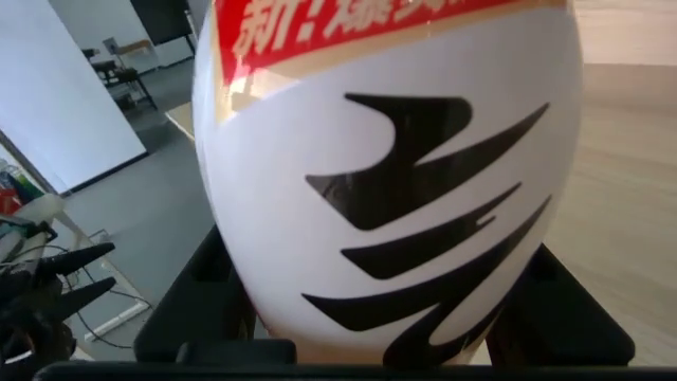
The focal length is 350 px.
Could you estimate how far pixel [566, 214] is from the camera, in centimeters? 29.6 centimeters or so.
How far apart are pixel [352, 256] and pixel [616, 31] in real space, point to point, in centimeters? It's about 63.0 centimeters.
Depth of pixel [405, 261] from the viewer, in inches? Its depth is about 2.4 inches.
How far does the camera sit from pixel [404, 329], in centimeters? Depth: 6.9 centimeters.
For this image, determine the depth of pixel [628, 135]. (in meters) Its depth is about 0.348 meters.
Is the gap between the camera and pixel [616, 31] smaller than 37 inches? Yes
